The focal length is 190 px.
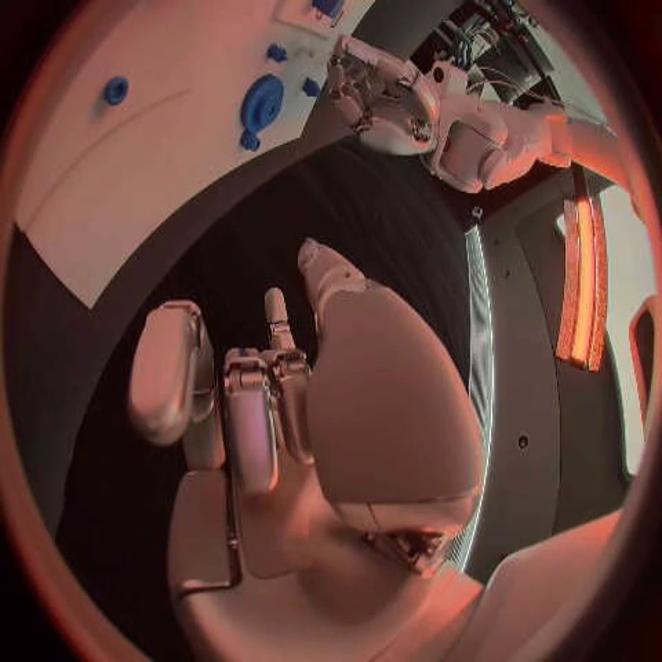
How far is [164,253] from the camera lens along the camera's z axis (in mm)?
184

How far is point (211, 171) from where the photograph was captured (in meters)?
0.168

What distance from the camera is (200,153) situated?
0.133 m

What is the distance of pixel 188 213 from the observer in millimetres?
187

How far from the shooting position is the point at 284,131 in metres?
0.237
